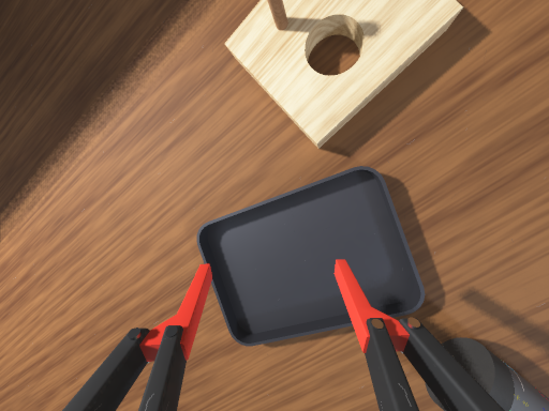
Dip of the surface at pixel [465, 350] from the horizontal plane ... 90 deg
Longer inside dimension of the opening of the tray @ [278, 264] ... 7.1 inches
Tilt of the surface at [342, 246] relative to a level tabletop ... 0 deg
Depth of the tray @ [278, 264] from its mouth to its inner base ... 0.6 inches
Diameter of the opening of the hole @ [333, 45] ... 1.8 inches
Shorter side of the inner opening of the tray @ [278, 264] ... 5.0 inches
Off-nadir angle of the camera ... 14 deg
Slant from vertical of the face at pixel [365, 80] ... 90 deg
